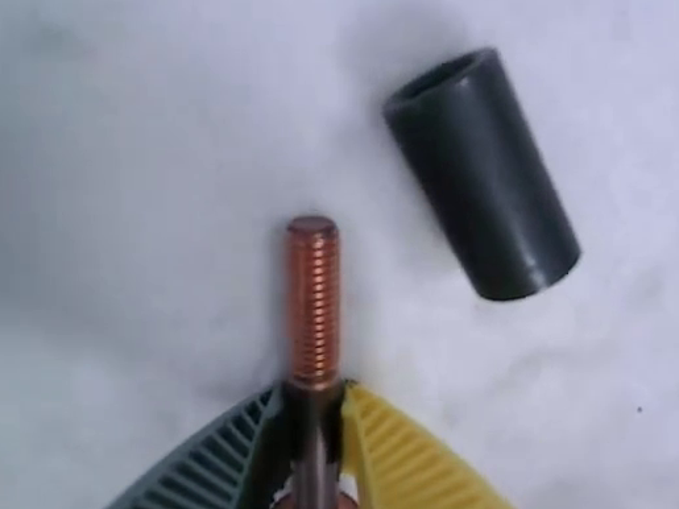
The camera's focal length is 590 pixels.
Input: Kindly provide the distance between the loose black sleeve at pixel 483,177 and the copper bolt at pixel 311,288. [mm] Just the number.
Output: 38
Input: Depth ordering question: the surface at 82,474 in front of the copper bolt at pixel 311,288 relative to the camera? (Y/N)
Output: N
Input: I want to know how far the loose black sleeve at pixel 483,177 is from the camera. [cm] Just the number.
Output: 9.5
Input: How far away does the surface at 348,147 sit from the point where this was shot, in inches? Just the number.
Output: 4.1
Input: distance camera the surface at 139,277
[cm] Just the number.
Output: 11.8
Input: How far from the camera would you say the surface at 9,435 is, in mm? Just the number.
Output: 140
